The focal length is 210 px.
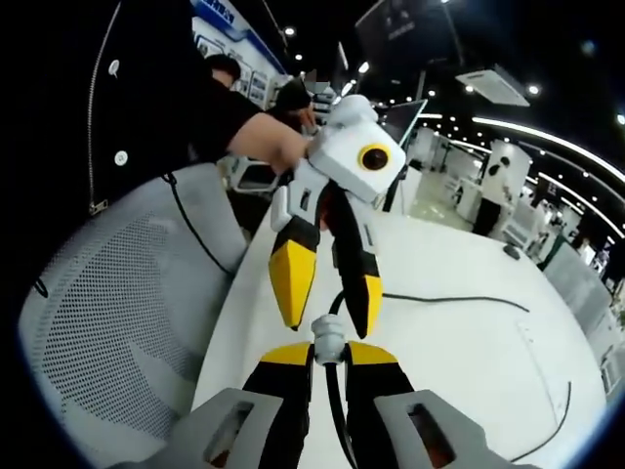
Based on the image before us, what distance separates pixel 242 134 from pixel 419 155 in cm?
599.7

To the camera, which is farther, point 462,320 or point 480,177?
point 480,177

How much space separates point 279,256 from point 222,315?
168mm

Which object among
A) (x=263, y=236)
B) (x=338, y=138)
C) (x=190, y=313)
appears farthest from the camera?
(x=263, y=236)

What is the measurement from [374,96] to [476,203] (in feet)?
11.43

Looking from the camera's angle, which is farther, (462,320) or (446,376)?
(462,320)

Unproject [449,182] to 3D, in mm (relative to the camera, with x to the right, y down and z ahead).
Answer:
(2945, -1370, 3898)

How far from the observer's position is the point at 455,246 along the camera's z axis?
53.2 cm

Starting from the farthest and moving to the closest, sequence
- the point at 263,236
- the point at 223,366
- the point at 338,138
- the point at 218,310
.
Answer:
the point at 263,236
the point at 218,310
the point at 223,366
the point at 338,138

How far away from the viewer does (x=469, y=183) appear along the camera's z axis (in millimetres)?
3179

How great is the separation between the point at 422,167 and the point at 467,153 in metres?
1.44

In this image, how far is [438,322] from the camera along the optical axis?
27.5 centimetres

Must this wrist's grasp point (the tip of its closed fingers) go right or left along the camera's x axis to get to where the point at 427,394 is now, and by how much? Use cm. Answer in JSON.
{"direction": "right", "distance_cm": 3.2}

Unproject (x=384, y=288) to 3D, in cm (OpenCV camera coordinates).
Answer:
(10.8, 7.8, 33.0)

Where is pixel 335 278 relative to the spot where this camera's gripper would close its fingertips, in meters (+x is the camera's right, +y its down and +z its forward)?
(0.021, -0.002, 0.208)

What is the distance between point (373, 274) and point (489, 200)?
356.5 cm

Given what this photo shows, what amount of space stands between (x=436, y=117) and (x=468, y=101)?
1.26m

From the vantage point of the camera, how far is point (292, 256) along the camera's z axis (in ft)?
0.40

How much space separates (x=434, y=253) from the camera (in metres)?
0.47

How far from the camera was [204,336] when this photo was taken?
8.41 inches

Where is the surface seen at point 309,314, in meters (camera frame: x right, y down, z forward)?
(-0.015, 0.095, 0.262)

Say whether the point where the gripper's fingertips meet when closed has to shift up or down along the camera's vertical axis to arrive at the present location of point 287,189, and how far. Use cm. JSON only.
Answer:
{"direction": "up", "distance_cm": 10.4}

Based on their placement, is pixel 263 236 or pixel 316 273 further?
pixel 263 236

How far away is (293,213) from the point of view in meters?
0.14

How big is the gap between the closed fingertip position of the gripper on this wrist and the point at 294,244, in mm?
64

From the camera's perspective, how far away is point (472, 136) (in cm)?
389.4

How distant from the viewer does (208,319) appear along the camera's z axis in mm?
232
